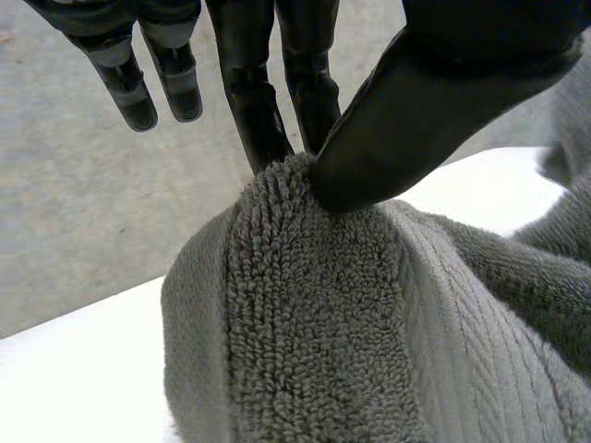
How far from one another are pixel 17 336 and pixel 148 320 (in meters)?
0.233

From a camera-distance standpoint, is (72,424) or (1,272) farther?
(1,272)

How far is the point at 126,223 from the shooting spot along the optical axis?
1.981ft

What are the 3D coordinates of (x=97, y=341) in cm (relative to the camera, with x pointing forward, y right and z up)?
(48.8, -27.0, -15.9)

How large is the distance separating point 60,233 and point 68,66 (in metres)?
0.253

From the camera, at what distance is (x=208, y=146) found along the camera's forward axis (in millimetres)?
633

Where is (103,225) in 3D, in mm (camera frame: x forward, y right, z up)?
(590, -315, -2)

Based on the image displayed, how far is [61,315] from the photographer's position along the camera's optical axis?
1.927ft

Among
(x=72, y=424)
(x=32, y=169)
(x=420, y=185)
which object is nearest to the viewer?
(x=72, y=424)

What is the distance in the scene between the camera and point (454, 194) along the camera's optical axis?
2.269 feet

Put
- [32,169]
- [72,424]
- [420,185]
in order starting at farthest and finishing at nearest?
1. [420,185]
2. [32,169]
3. [72,424]

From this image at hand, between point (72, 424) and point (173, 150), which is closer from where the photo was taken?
point (72, 424)

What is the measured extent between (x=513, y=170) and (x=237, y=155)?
1.836 feet

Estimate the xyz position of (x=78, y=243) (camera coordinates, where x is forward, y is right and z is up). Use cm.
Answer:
(57.9, -35.1, -3.0)

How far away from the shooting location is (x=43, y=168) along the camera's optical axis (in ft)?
1.778

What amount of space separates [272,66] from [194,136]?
0.189 metres

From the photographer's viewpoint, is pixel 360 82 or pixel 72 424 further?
pixel 360 82

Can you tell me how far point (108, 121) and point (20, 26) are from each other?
0.157 metres

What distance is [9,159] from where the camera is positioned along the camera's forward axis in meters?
0.523

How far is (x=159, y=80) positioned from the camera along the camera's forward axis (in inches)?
22.87

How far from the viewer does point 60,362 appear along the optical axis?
18.25 inches

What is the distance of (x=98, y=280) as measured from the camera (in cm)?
60.2

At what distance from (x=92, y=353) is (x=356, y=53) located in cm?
68.0
